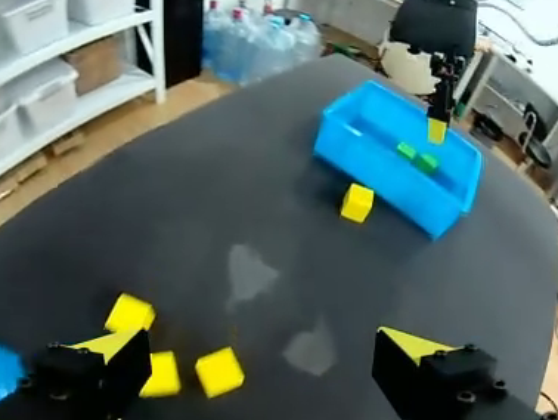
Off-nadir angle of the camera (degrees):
39
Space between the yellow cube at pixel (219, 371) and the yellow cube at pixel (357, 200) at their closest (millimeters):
212
